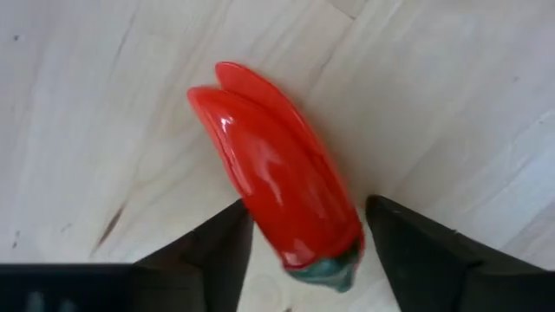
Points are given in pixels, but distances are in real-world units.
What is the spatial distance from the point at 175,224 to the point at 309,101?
0.073 meters

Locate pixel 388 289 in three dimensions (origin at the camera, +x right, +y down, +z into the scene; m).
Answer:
(0.041, 0.050, 0.106)

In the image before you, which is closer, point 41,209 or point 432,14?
point 432,14

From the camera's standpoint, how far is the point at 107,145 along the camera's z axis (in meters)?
0.108

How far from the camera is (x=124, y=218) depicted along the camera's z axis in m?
0.118

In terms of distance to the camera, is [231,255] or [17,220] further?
[17,220]

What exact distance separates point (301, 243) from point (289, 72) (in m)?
0.053

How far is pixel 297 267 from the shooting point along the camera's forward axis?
0.295 ft

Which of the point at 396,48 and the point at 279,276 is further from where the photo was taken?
the point at 279,276

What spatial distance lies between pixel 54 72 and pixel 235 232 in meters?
0.090

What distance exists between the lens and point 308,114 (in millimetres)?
90

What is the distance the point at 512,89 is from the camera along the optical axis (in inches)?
3.13

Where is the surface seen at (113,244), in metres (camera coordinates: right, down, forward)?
(-0.074, 0.038, 0.123)

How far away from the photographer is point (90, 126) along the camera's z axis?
107 millimetres

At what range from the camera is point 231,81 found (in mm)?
87

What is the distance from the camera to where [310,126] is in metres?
0.089

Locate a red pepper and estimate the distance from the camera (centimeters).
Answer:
[277,181], 8.3 centimeters

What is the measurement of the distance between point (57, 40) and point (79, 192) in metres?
0.060
